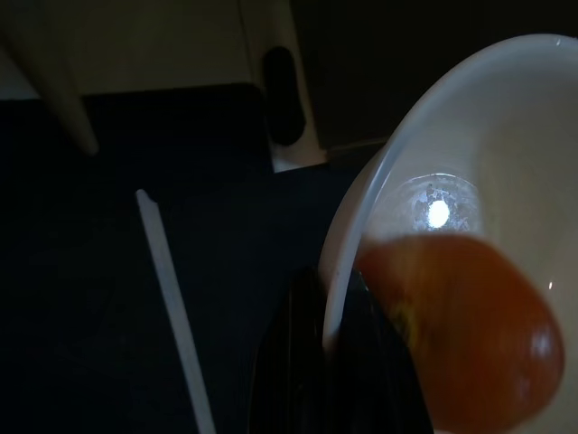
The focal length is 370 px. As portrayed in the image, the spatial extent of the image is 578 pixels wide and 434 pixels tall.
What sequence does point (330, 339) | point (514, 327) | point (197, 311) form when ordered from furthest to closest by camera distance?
point (197, 311) > point (514, 327) > point (330, 339)

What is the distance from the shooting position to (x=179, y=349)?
24.80 inches

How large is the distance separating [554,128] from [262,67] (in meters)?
0.569

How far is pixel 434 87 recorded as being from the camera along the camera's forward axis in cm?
7.9

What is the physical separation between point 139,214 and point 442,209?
1.786 ft

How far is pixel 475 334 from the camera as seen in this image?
115mm

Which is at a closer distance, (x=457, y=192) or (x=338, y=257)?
(x=338, y=257)

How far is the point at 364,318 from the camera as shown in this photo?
7.3 cm

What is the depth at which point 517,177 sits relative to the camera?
0.474 feet

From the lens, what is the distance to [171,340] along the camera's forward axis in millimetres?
627

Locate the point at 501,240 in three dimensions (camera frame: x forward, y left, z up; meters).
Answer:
(0.151, -0.089, -0.011)

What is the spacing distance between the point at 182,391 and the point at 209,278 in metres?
0.208

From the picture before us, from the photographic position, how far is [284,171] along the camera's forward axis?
26.05 inches

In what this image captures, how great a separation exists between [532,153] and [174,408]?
0.682 metres

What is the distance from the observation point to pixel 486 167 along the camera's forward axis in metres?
0.142

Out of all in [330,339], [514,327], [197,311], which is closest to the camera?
[330,339]

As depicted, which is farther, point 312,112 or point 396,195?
point 312,112

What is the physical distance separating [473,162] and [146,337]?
606 millimetres

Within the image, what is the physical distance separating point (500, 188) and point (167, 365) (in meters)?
0.625

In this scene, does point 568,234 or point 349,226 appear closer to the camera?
point 349,226

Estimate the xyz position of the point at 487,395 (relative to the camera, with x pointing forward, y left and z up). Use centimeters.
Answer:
(11.5, -6.3, -5.8)

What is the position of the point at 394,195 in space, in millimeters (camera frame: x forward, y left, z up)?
(132, -38, 6)

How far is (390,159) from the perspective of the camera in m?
0.076
